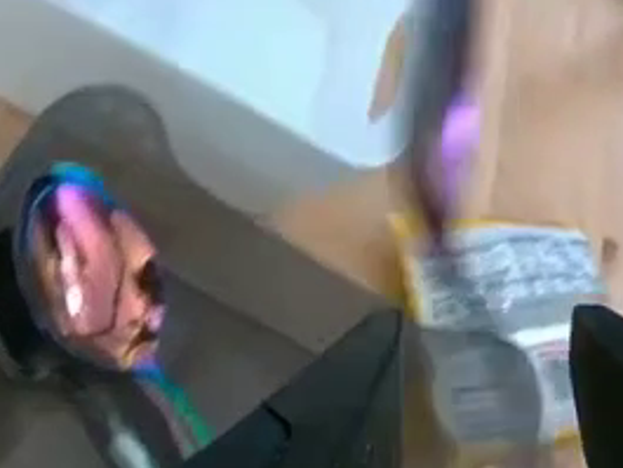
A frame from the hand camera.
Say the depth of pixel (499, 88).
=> That's 45.2 centimeters.
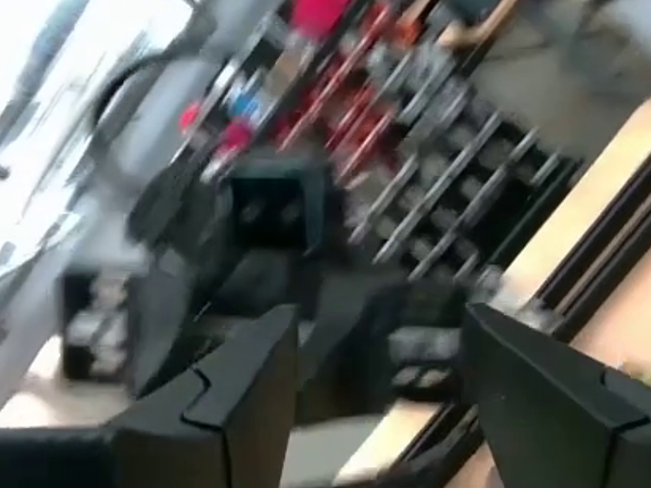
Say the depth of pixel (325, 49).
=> That's 202.2 centimeters.
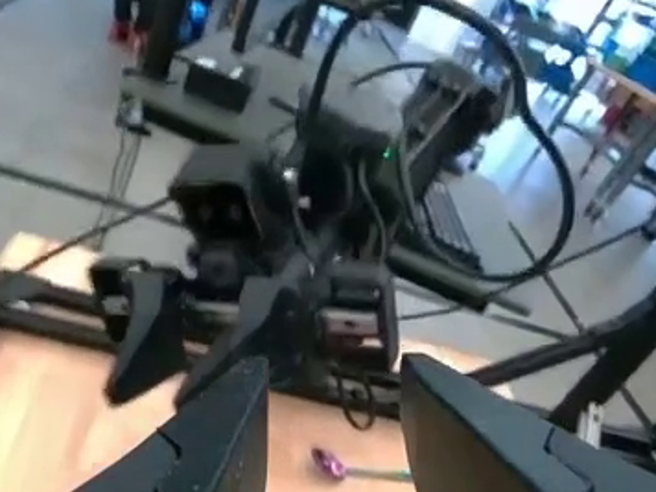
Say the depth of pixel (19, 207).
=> That's 218.7 centimeters.
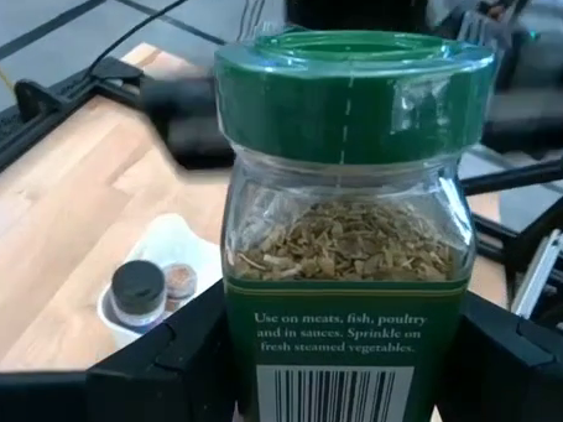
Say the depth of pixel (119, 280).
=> That's 34.5 centimeters.
